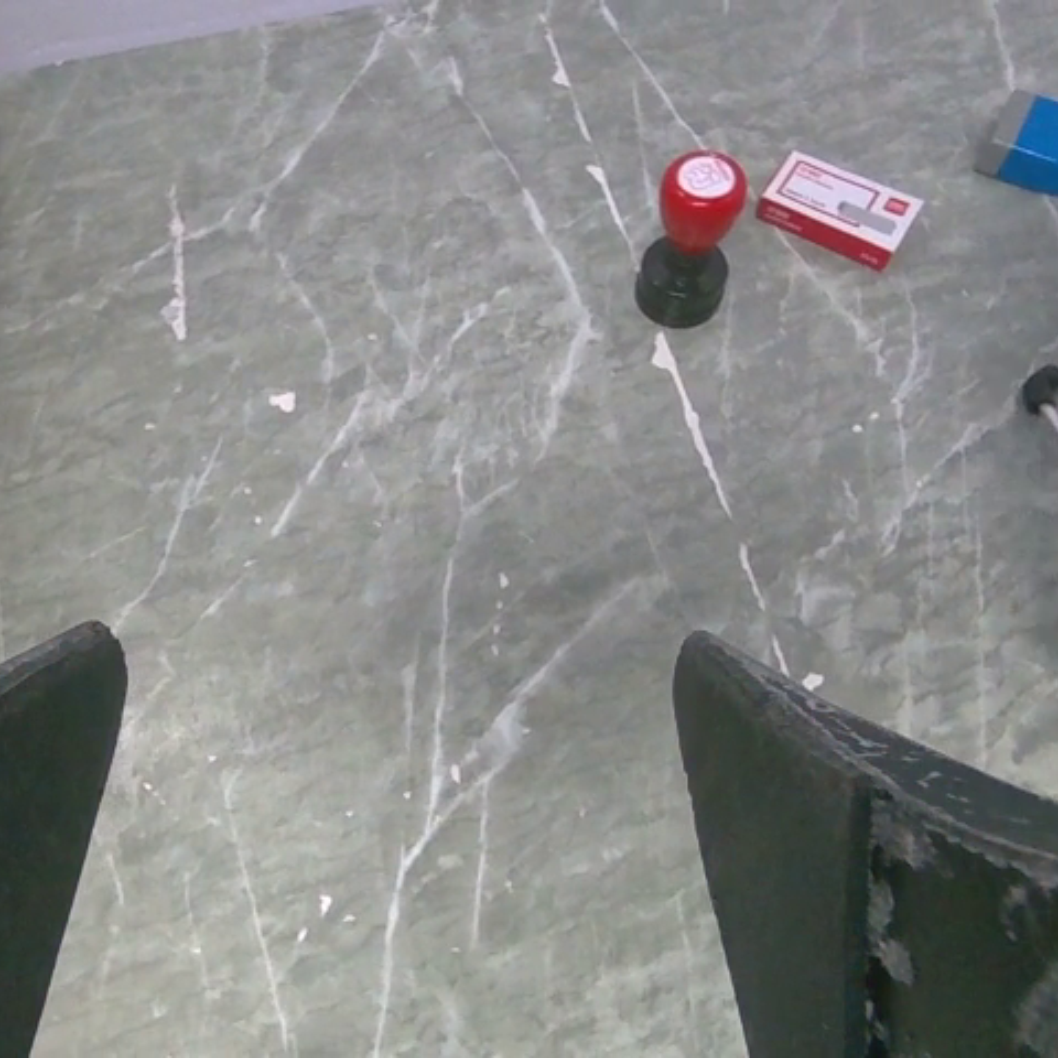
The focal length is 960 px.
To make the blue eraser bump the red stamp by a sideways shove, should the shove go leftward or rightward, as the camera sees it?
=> leftward
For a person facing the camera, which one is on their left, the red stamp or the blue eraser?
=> the blue eraser
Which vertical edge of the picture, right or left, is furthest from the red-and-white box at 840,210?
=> left
